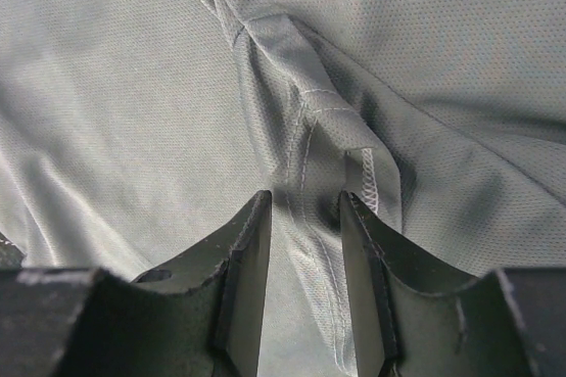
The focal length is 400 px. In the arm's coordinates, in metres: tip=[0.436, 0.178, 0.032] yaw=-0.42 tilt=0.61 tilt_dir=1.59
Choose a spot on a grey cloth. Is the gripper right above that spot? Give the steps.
Grey cloth: pixel (422, 56)
Going straight down, the gripper lands at: (310, 192)
Offset right in the image ≈ 0.037 m
Offset up in the image ≈ 0.052 m
Image right, in the arm's axes = (cos(yaw), sin(yaw)) = (cos(-0.42), sin(-0.42)) = (0.913, -0.408)
Image up, in the arm's axes = (-sin(yaw), cos(yaw)) = (0.408, 0.913)
Move = offset right × image right + offset up × image up = 0.037 × (0.913, -0.408) + 0.052 × (0.408, 0.913) = (0.055, 0.032) m
Target = tip + move = (0.436, 0.178) + (0.055, 0.032) = (0.491, 0.210) m
Length of the move = √(0.055² + 0.032²) = 0.064 m
Lined up (within 0.02 m)? 0.064 ≥ 0.02, so no
